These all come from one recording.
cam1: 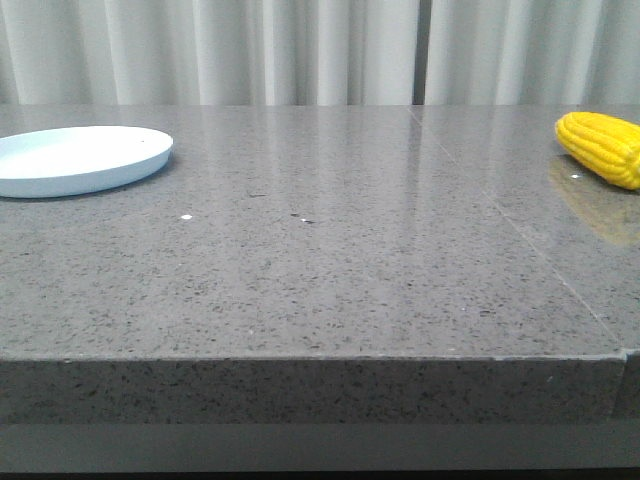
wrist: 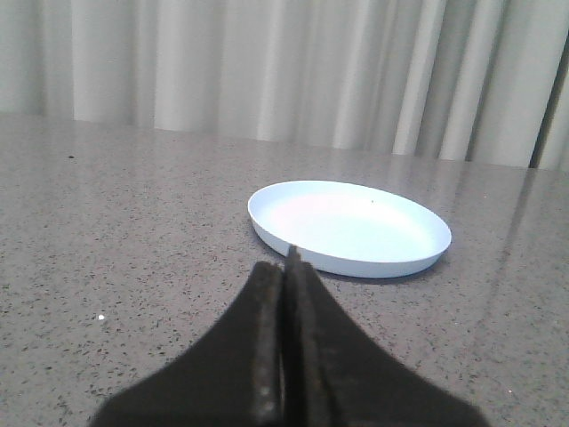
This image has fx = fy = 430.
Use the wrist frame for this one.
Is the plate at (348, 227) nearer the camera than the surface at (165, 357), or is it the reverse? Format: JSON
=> {"answer": "surface at (165, 357)"}
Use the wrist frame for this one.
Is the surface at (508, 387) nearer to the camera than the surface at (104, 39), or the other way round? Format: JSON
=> {"answer": "surface at (508, 387)"}
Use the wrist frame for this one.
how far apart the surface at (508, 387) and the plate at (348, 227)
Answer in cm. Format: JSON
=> {"answer_cm": 21.0}
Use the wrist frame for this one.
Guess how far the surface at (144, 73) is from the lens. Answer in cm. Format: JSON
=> {"answer_cm": 72.8}
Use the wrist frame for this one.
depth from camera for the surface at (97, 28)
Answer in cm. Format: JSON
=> {"answer_cm": 68.7}
